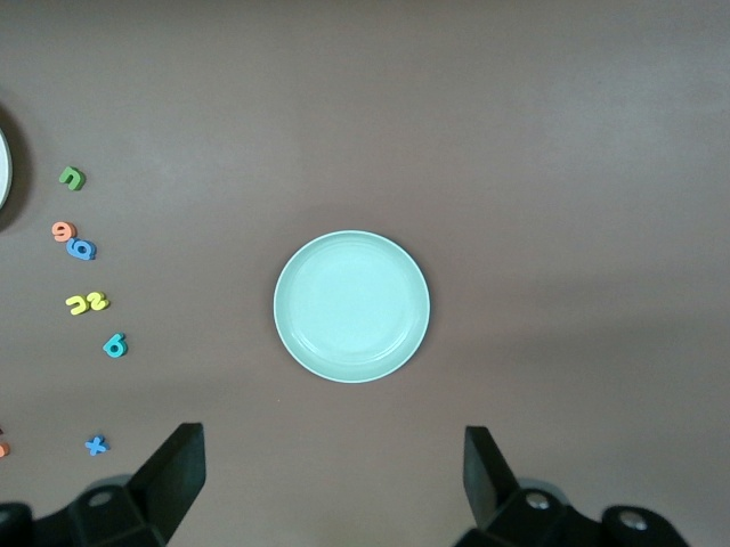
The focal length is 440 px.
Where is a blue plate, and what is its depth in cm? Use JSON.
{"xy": [350, 296], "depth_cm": 58.0}
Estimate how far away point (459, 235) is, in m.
0.57
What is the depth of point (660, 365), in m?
0.59
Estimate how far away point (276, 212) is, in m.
0.57
